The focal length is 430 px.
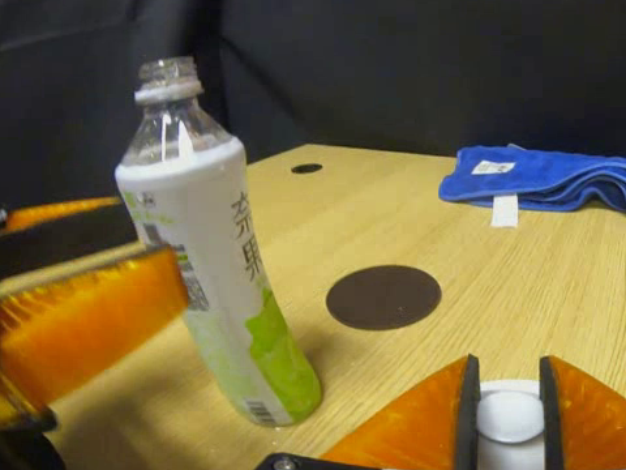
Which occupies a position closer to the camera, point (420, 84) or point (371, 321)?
point (371, 321)

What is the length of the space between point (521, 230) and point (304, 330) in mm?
245

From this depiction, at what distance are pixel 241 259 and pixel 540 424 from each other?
0.14 metres

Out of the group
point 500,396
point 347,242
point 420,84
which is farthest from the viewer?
point 420,84

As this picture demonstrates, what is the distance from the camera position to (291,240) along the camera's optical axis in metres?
0.48

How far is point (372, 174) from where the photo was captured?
24.96 inches

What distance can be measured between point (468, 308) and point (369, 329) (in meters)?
0.08

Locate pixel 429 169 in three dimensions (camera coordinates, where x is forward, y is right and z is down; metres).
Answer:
(0.604, 0.176, -0.114)

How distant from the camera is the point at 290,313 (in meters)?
0.35

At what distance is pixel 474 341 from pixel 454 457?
18.9 cm

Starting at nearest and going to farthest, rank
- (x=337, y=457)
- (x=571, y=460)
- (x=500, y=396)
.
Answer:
(x=571, y=460) → (x=337, y=457) → (x=500, y=396)

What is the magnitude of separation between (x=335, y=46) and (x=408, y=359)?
63.0 centimetres

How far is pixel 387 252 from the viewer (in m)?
0.41

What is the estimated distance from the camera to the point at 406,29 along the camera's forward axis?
56.0cm

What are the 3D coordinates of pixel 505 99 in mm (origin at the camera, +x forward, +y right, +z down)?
(503, 259, -216)

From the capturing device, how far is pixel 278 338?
0.21 m

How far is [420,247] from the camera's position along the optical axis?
0.40 m

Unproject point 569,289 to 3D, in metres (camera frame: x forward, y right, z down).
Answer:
(0.277, 0.194, 0.054)

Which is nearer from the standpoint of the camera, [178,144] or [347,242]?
[178,144]

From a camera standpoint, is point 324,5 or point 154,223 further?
point 324,5

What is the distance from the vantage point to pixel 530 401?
111 millimetres

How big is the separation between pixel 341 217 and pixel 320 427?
327mm

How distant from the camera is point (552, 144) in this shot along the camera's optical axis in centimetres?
48.5
